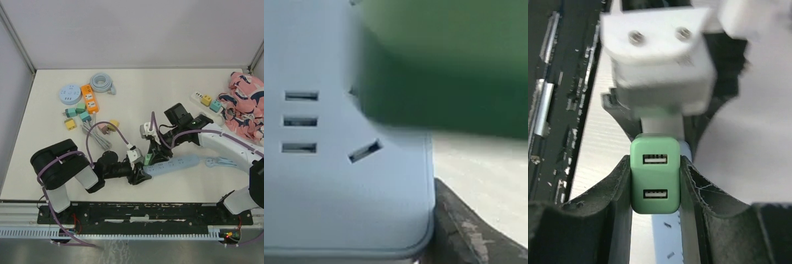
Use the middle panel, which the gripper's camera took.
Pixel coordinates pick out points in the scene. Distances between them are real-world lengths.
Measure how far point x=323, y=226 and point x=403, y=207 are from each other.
17 mm
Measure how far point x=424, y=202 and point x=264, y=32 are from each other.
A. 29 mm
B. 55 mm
B
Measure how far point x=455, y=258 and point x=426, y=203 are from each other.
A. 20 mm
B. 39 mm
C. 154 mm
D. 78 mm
A
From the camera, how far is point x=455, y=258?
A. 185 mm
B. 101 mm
B
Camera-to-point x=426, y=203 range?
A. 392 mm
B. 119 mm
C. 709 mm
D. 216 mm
B
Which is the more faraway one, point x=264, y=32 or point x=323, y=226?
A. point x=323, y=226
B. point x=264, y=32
B
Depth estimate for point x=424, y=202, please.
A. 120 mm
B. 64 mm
A
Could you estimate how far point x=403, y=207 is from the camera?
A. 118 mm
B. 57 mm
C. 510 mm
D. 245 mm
A
